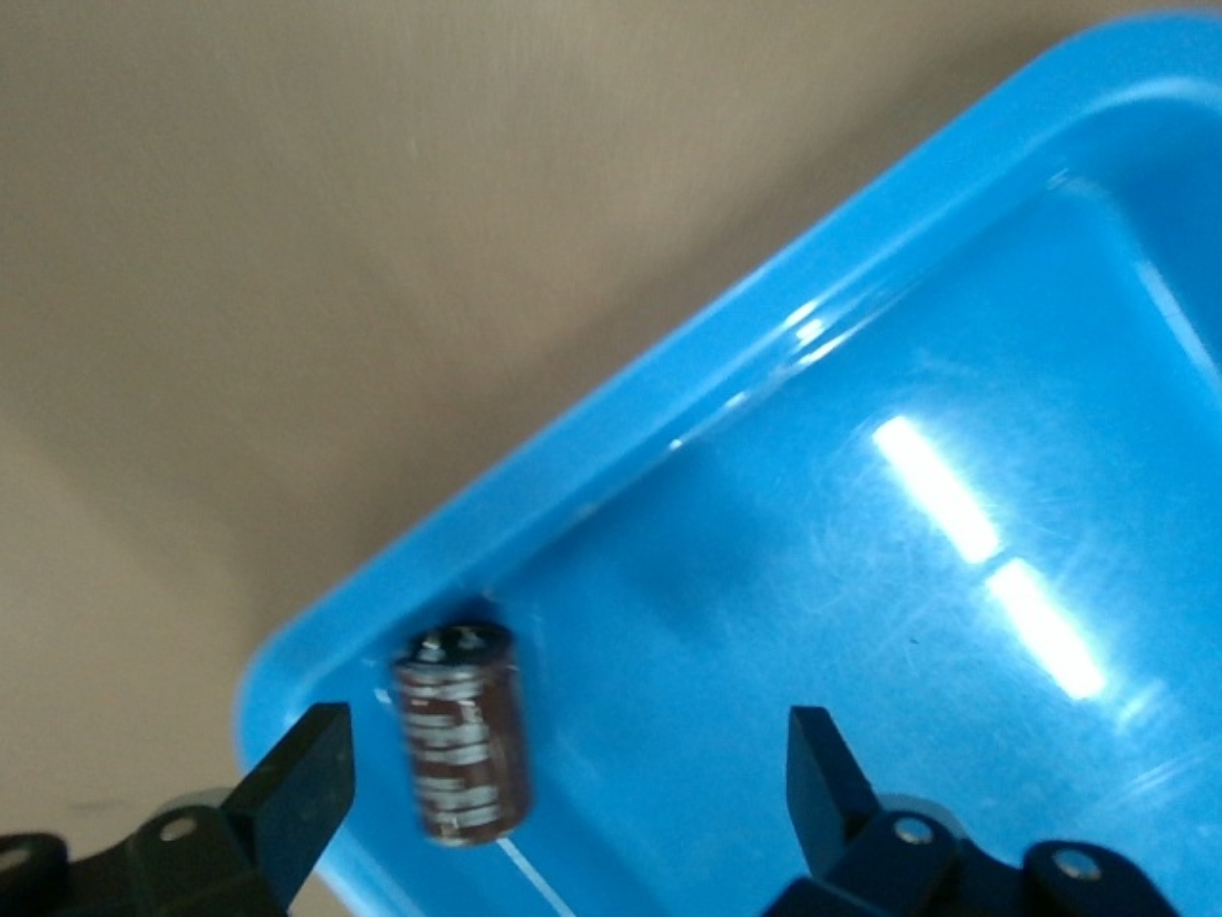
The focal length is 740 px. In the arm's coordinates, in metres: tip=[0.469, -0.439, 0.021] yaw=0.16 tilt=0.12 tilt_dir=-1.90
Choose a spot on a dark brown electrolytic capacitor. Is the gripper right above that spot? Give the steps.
Dark brown electrolytic capacitor: at (455, 677)
Going straight down, the gripper lands at: (582, 690)
Error right in the picture ≈ -0.023 m
Error up in the picture ≈ 0.018 m
Picture right, in the arm's axes = (cos(yaw), sin(yaw)) = (cos(0.16), sin(0.16)) = (0.987, 0.159)
Picture up, in the arm's axes = (-sin(yaw), cos(yaw)) = (-0.159, 0.987)
Move = error right × picture right + error up × picture up = -0.023 × (0.987, 0.159) + 0.018 × (-0.159, 0.987) = (-0.026, 0.014) m
New position = tip + move = (0.469, -0.439) + (-0.026, 0.014) = (0.443, -0.425) m
Distance to move = √((-0.026)² + 0.014²) = 0.030 m
Lined up (within 0.02 m)? 0.030 ≥ 0.02, so no
